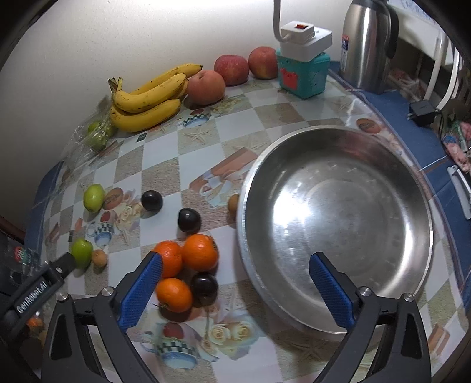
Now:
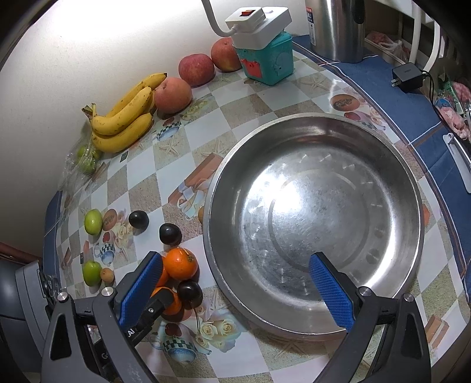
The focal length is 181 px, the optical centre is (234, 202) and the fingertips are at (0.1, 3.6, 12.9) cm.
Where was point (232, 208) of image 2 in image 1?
[265, 202]
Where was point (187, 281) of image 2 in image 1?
[204, 273]
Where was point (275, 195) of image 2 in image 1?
[306, 196]
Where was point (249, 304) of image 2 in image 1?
[280, 302]
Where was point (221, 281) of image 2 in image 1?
[254, 274]
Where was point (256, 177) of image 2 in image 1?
[289, 176]
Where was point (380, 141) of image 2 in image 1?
[400, 162]
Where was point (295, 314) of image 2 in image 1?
[321, 315]
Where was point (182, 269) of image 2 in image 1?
[205, 257]
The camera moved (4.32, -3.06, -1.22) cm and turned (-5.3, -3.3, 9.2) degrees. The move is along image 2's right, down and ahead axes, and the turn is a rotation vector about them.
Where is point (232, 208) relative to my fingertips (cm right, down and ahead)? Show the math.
In image 1: (265, 202)
Lens distortion: small
With the camera's turn undone = (265, 202) rotated by (5.3, 3.3, -9.2) degrees = (274, 179)
Disparity in x = 274 − 232 = 42 px
Pixels from centre = 274 − 234 = 40 px
Depth = (focal length × move right − pixels from centre × move ahead) ÷ disparity = (181 × 4.32 − 40 × (-1.22)) ÷ 42 = (781.92 − (-48.8)) ÷ 42 = 830.72 ÷ 42 = 19.8 cm
Right of the camera = (x − centre x) × depth ÷ focal length = (232 − 234) × 19.8 ÷ 181 = -0.2 cm
Down from the camera = (y − centre y) × depth ÷ focal length = (208 − 202) × 19.8 ÷ 181 = 0.7 cm
From the fingertips = (right, down, depth) − fingertips = (-0.2, 0.7, 19.8) − (0.1, 3.6, 12.9) = (-0.3, -2.9, 6.9) cm
Between the fingers? no
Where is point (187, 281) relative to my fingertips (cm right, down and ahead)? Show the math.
In image 1: (204, 273)
Lens distortion: too large to triangulate
Depth by eye ≈ 18.1 cm
Right of the camera ≈ -5.2 cm
Down from the camera ≈ 8.6 cm
From the fingertips = (right, down, depth) − fingertips = (-5.2, 8.6, 18.1) − (0.1, 3.6, 12.9) = (-5.3, 5.0, 5.2) cm
Between the fingers? no
